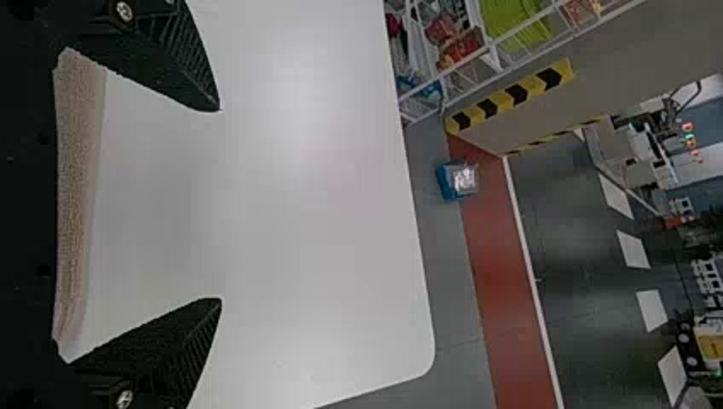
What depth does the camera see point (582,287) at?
143.6 in
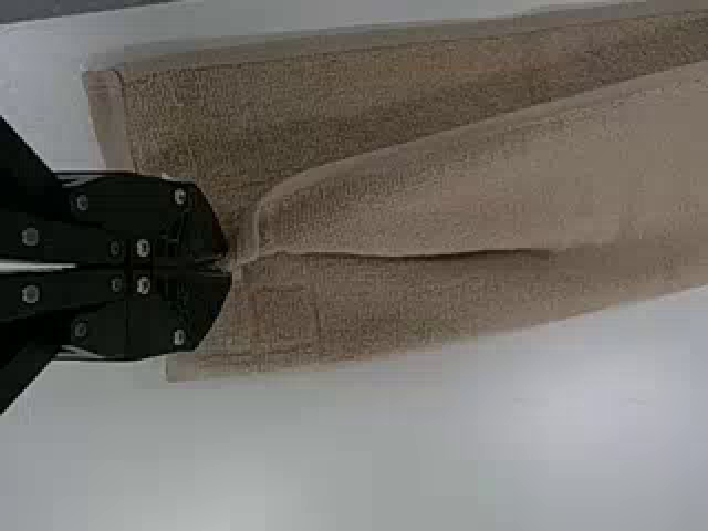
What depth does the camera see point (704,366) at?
13.1 in
